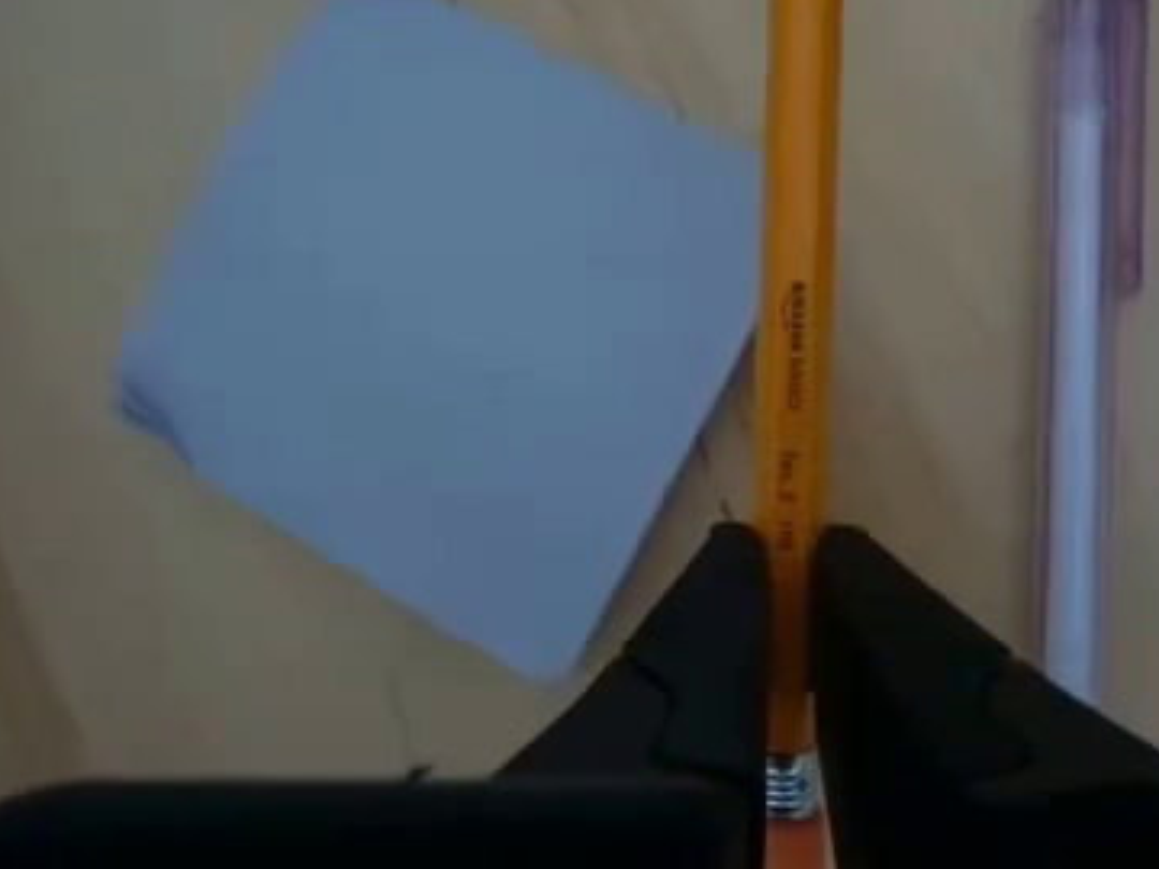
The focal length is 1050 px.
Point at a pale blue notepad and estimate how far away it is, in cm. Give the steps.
Pixel: (449, 365)
Edges: (203, 183), (693, 441)
Size in the image = √((693 - 203)² + (441 - 183)²) = 554 px
Real size ≈ 7.8 cm
Depth = focal length × real size / size in the image = 1050 × 7.8 / 554 = 14.8 cm
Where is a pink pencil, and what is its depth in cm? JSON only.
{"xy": [1093, 300], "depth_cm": 13.7}
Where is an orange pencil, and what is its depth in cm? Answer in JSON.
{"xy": [803, 204], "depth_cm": 9.6}
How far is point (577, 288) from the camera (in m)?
0.138
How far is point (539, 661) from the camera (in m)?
0.136
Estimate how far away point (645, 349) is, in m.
0.137
